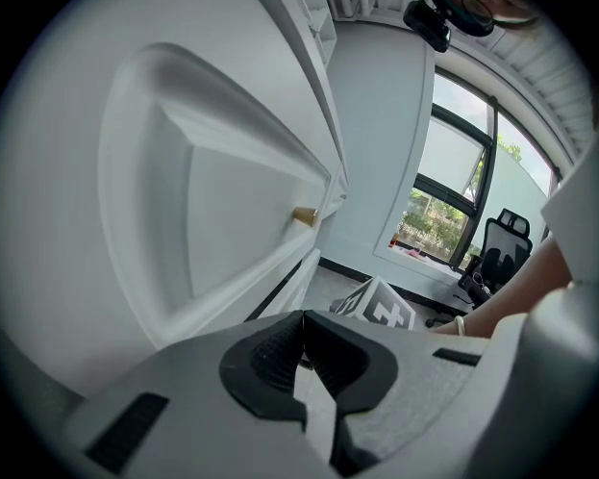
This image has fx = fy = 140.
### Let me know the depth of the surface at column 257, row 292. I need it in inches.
The camera is 5.2 inches from the surface at column 257, row 292.

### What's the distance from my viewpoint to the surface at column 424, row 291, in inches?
I'd say 41.7 inches.

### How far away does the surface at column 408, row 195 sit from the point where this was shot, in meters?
That's 0.959 meters.

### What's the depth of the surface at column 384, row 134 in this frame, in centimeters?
It's 88.4 centimeters away.

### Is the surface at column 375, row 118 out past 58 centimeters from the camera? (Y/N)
Y

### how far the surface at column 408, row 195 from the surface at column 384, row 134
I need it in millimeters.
Close to 517 millimeters.

